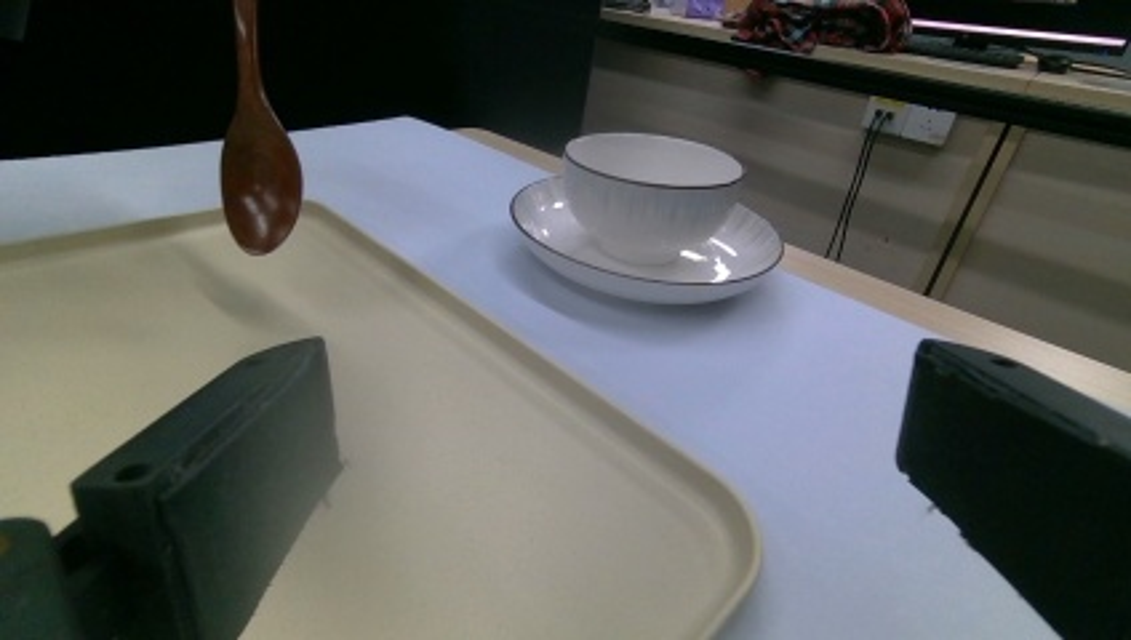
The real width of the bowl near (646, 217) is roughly 9.9 centimetres.
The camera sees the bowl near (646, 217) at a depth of 33.1 centimetres.
